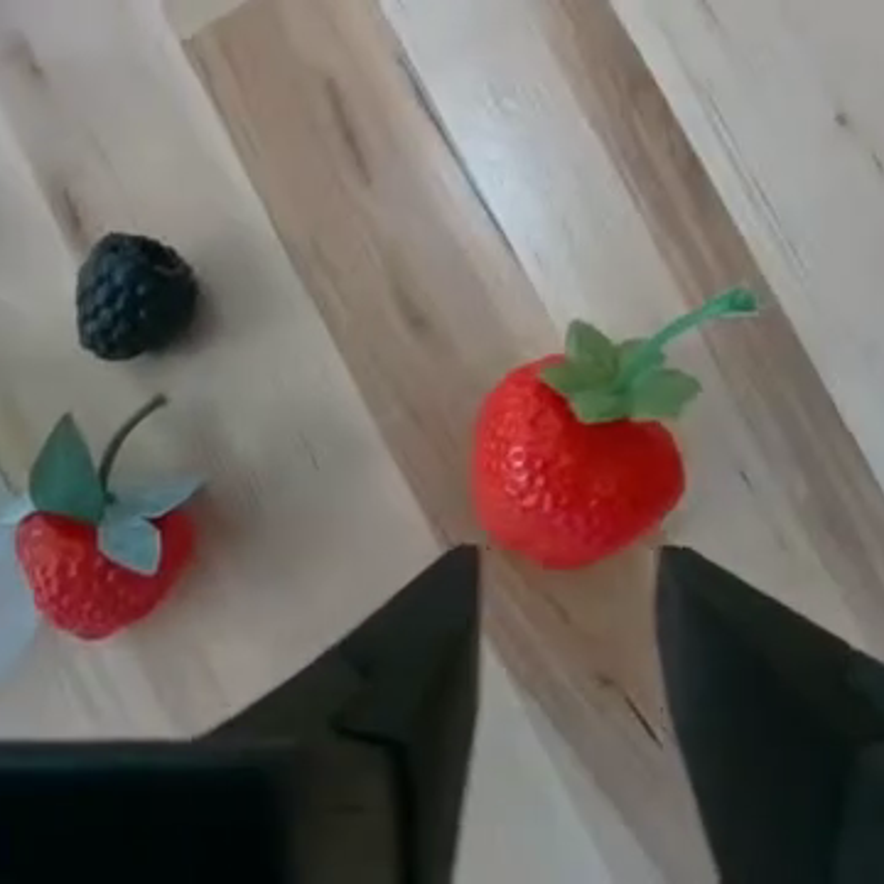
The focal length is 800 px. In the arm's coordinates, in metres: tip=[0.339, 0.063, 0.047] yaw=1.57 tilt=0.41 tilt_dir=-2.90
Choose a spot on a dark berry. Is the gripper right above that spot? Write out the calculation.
Dark berry: at (138, 290)
Going straight down, the gripper lands at: (588, 566)
Gap right in the picture: about -0.088 m
Gap up in the picture: about 0.053 m
Picture right, in the arm's axes = (cos(yaw), sin(yaw)) = (cos(1.57), sin(1.57)) = (0.001, 1.000)
Picture up, in the arm's axes = (-sin(yaw), cos(yaw)) = (-1.000, 0.001)
Move = gap right * picture right + gap up * picture up = -0.088 * (0.001, 1.000) + 0.053 * (-1.000, 0.001) = (-0.053, -0.088) m
Goal = tip + move = (0.339, 0.063) + (-0.053, -0.088) = (0.286, -0.025) m
Distance to move = sqrt((-0.053)^2 + (-0.088)^2) = 0.103 m
Lined up (within 0.02 m)? 0.103 >= 0.02, so no
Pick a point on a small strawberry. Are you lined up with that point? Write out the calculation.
Small strawberry: at (580, 475)
Going straight down, the gripper lands at: (588, 566)
Gap right in the picture: about -0.001 m
Gap up in the picture: about 0.016 m
Picture right, in the arm's axes = (cos(yaw), sin(yaw)) = (cos(1.57), sin(1.57)) = (0.001, 1.000)
Picture up, in the arm's axes = (-sin(yaw), cos(yaw)) = (-1.000, 0.001)
Move = gap right * picture right + gap up * picture up = -0.001 * (0.001, 1.000) + 0.016 * (-1.000, 0.001) = (-0.016, -0.001) m
Goal = tip + move = (0.339, 0.063) + (-0.016, -0.001) = (0.323, 0.062) m
Distance to move = sqrt((-0.016)^2 + (-0.001)^2) = 0.016 m
Lined up (within 0.02 m)? 0.016 < 0.02, so yes
